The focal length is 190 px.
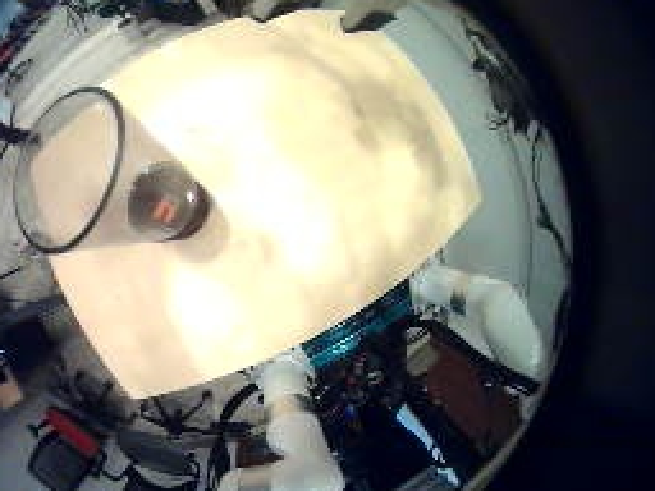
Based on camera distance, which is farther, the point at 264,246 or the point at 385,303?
the point at 385,303

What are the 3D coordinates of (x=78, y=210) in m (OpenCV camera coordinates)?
(-0.125, -0.023, 0.041)

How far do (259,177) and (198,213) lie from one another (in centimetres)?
13.5

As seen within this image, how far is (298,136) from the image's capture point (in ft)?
1.123

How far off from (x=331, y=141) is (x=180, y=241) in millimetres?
345

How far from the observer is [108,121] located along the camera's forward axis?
0.048 m

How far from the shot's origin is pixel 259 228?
1.046 ft

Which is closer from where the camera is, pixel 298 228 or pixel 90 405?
pixel 298 228

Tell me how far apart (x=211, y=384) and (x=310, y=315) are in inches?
46.42

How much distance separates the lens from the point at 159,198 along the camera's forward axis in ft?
0.358

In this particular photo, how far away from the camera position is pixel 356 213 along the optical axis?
0.398 metres

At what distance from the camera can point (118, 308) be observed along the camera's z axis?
0.202 meters

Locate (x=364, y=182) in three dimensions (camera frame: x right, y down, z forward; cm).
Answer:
(8.0, -12.3, 40.3)

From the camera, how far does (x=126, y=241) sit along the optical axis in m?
0.100

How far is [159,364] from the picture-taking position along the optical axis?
0.796 feet

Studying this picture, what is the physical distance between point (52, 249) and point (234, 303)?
0.976 feet

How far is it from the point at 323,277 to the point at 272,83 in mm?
402

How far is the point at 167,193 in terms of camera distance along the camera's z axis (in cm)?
12.0

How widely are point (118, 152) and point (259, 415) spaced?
1702 mm

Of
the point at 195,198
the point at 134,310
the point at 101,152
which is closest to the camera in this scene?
the point at 101,152

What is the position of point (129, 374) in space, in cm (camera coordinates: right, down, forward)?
(-39.5, 30.6, 20.6)

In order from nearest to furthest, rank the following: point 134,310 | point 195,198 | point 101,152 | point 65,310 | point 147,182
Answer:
1. point 101,152
2. point 147,182
3. point 195,198
4. point 134,310
5. point 65,310

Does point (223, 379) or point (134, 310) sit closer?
point (134, 310)
